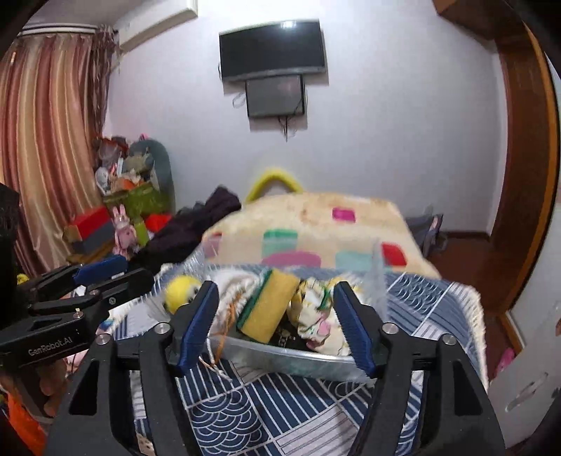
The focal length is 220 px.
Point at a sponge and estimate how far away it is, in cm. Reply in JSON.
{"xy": [268, 305], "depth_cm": 18.2}
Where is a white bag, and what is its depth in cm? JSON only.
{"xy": [233, 284], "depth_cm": 24.9}
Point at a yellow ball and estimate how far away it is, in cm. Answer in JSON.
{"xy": [179, 289], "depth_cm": 20.4}
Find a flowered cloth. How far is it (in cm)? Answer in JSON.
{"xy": [317, 316], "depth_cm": 18.3}
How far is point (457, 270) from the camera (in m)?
1.178
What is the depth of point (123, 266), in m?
0.176
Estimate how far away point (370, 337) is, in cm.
7.1
